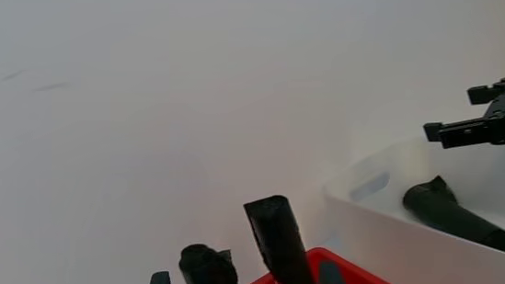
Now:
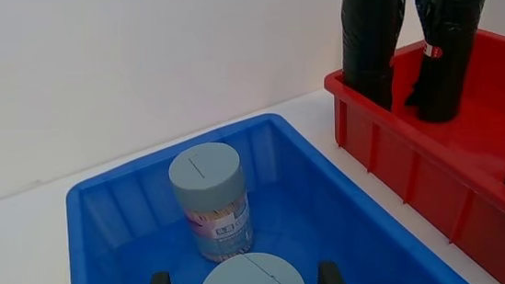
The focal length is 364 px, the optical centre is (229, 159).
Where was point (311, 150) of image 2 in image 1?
out of view
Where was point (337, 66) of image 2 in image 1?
hidden
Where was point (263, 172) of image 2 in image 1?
out of view
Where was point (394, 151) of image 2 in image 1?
out of view
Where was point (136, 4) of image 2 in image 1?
out of view
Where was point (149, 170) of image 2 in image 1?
out of view
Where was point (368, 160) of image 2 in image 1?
out of view
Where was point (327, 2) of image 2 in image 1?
[207, 239]
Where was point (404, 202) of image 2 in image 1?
out of view
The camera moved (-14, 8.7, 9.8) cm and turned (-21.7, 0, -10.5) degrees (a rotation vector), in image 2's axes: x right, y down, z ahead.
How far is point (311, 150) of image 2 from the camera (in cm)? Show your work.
Match in image 1: out of view, so can't triangulate
Estimated depth ≈ 26.2 cm
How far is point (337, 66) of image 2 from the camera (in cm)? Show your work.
Match in image 1: hidden, so can't triangulate
Estimated depth ≈ 45.4 cm
